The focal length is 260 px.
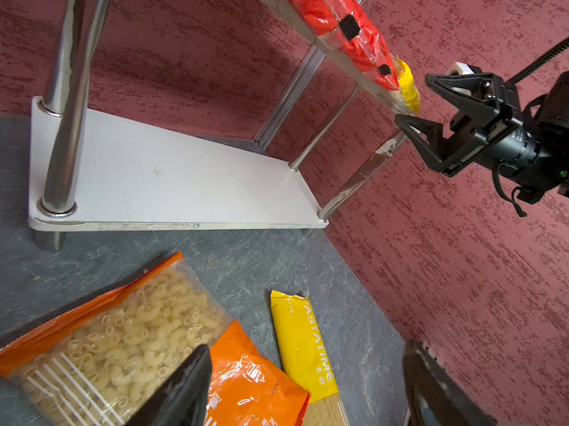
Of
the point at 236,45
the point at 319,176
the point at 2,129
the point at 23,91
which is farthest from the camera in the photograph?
the point at 319,176

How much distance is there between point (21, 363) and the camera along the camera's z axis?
240 millimetres

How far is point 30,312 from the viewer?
11.21 inches

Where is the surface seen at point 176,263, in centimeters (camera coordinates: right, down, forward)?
(-14.2, 6.3, 36.0)

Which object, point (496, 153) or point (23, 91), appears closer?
point (496, 153)

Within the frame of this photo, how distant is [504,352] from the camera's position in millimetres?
545

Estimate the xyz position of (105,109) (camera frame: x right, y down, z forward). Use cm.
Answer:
(-32.8, -18.1, 50.6)

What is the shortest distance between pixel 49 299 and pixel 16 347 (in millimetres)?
56

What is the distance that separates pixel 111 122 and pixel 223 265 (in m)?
0.268

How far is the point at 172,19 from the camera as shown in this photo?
17.68 inches

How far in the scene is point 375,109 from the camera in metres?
0.640

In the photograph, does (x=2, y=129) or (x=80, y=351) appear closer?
(x=80, y=351)

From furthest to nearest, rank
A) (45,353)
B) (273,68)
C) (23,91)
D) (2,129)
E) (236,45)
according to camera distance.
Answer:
(273,68)
(236,45)
(23,91)
(2,129)
(45,353)

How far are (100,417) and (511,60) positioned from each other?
0.796 meters

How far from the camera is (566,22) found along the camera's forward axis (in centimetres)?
41.9

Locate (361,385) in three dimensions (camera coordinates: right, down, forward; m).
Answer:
(0.140, 0.291, 0.455)

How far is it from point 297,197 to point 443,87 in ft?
1.251

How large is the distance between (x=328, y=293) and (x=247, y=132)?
518mm

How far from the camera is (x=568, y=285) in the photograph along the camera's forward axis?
1.529 feet

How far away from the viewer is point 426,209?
0.601m

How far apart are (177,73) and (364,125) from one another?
0.447 meters

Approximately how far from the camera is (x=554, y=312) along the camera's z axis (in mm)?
485

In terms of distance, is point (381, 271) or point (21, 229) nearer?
point (21, 229)
